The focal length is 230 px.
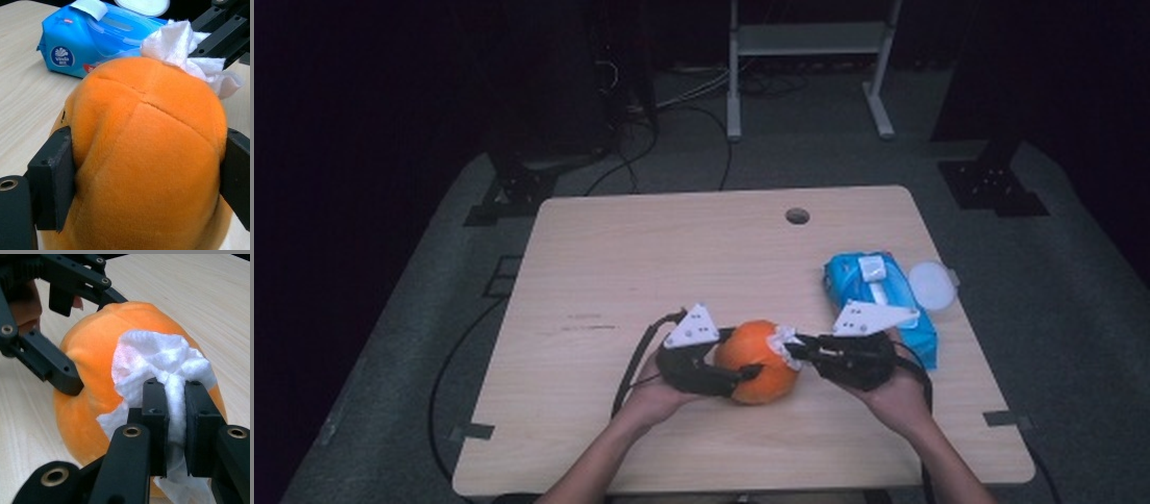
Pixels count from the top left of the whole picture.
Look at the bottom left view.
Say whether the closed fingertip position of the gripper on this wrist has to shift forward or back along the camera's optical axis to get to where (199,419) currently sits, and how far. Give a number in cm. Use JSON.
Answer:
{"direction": "back", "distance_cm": 3.9}

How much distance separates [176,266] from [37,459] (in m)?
0.457

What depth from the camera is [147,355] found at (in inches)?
4.23

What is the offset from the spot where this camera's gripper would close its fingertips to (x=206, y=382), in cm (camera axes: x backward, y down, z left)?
(0.4, -0.7, -1.9)

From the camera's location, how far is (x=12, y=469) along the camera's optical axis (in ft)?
0.703

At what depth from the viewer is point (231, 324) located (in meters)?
0.331

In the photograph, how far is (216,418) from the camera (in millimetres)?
71

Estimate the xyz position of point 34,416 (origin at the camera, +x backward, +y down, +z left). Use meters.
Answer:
(-0.251, 0.041, 0.095)

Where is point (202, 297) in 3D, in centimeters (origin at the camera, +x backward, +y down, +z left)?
(-39.0, -14.6, -13.8)

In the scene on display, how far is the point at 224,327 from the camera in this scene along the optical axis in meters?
0.327

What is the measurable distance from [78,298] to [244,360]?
21.4 cm

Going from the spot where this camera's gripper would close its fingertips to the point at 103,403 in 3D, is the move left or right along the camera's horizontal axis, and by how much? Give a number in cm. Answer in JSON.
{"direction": "left", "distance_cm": 3.0}

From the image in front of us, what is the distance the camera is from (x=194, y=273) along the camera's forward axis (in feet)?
1.497

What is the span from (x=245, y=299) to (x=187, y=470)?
15.35 inches

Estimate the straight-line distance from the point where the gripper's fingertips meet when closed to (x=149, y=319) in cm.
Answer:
4.2

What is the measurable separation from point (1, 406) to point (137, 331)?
0.220 meters

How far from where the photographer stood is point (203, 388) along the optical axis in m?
0.089

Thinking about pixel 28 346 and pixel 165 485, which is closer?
pixel 165 485

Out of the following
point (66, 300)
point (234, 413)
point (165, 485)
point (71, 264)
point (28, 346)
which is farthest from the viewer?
point (234, 413)

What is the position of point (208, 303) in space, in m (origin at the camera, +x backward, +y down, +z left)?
(-0.375, -0.130, -0.144)

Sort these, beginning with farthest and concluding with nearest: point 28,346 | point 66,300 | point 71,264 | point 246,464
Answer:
point 66,300 > point 71,264 > point 28,346 > point 246,464

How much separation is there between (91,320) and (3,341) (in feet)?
0.151

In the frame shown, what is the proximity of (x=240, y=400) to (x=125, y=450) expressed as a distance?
8.55 inches

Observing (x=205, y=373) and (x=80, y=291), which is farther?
(x=80, y=291)

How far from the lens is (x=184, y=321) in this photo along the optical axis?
1.131ft

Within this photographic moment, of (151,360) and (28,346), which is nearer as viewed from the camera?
(151,360)

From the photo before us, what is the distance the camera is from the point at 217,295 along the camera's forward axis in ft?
1.282
